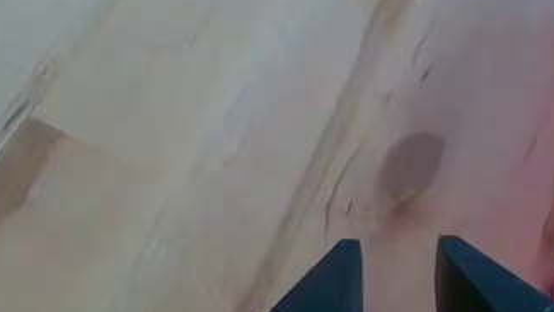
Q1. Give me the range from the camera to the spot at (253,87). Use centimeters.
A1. I'd say 17.8 centimeters.

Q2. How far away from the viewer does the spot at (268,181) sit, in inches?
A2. Close to 6.6 inches.

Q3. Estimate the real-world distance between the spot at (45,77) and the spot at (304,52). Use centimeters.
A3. Close to 8.0 centimeters.

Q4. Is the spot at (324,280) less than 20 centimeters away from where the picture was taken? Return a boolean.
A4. true

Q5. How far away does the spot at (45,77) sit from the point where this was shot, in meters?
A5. The depth is 0.177 meters.

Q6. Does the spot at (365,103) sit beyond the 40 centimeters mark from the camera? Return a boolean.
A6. false

